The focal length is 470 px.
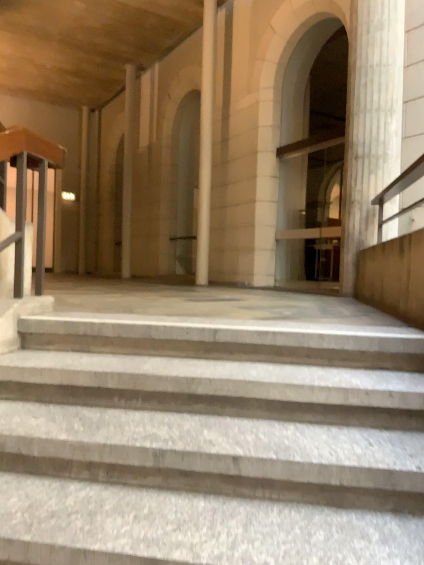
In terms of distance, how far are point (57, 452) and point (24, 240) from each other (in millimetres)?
1232

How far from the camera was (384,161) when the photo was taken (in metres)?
4.53

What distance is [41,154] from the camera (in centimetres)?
254

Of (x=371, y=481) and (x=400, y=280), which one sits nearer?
(x=371, y=481)

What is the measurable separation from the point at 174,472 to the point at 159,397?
0.45m

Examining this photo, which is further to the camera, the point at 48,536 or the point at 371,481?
the point at 371,481

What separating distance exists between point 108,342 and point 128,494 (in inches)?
34.2

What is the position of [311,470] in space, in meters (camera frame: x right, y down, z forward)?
(0.30, 0.59, 1.43)

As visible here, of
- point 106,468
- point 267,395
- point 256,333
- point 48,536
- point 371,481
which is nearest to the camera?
point 48,536

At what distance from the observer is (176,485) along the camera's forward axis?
1528mm

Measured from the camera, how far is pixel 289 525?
135cm

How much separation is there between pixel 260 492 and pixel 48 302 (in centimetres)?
157

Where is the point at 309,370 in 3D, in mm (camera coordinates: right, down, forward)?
(405, 390, 1949)

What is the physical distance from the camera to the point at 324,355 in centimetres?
211

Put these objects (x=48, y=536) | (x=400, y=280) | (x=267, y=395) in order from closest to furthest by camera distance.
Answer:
1. (x=48, y=536)
2. (x=267, y=395)
3. (x=400, y=280)

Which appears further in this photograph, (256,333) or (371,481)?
(256,333)

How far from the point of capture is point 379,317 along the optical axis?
272 centimetres

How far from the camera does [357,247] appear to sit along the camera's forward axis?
455cm

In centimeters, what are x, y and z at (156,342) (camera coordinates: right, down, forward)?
(-25, 31, 219)

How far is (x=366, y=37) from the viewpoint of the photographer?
448cm

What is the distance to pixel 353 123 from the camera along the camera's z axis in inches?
179

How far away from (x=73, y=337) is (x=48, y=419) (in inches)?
22.3

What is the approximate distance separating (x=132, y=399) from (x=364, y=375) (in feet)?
3.10
